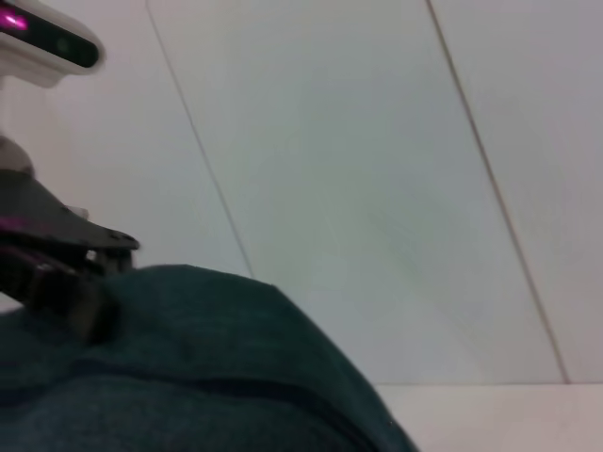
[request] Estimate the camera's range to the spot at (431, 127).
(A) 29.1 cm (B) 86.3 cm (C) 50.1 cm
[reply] C
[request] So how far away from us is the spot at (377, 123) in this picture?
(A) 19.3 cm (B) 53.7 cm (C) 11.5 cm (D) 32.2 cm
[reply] B
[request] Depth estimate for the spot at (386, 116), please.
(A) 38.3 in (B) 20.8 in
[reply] B
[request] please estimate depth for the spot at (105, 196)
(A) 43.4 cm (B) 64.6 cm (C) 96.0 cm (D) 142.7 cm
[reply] C
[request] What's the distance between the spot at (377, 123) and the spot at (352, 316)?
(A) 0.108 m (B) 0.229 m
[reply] B
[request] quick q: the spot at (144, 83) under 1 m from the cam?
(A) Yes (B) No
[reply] A
